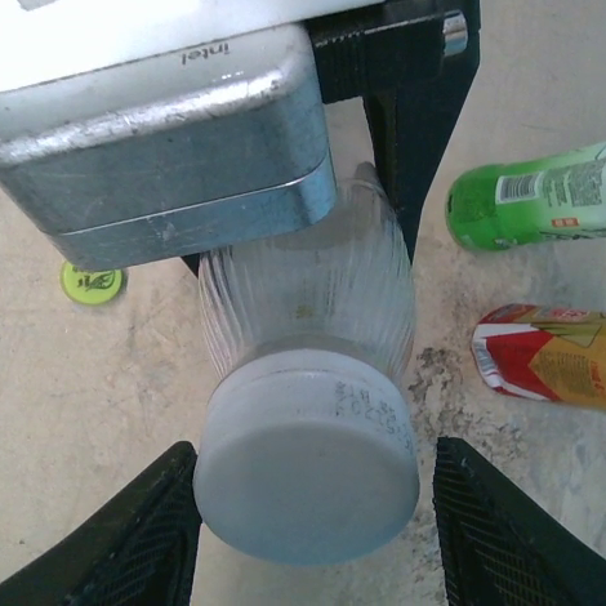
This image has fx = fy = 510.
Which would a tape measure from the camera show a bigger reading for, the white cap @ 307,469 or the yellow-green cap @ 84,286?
the yellow-green cap
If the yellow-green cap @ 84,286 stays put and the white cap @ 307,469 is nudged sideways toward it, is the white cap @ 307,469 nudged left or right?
left
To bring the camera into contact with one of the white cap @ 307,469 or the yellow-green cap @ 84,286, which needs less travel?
the white cap
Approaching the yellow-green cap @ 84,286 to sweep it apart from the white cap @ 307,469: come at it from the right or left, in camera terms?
right
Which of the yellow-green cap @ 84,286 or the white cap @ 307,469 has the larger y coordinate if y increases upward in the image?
the yellow-green cap
